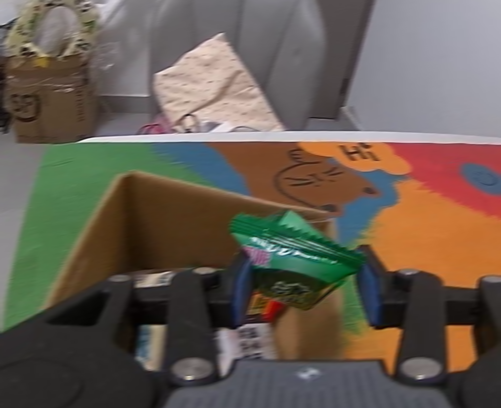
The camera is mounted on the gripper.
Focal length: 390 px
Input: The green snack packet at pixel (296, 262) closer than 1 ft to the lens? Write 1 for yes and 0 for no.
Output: 1
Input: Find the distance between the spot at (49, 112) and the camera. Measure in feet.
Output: 5.0 ft
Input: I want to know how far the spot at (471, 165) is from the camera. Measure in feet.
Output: 1.9 ft
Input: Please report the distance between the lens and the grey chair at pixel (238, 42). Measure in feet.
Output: 3.3 ft
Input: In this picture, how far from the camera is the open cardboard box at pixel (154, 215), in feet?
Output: 0.9 ft
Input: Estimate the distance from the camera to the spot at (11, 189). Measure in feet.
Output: 4.5 ft
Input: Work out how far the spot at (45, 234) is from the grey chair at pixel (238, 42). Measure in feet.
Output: 2.7 ft
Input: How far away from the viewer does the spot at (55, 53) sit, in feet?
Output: 4.6 ft
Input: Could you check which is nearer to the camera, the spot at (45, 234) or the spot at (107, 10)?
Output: The spot at (45, 234)
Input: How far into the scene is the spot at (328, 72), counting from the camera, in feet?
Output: 6.8 ft
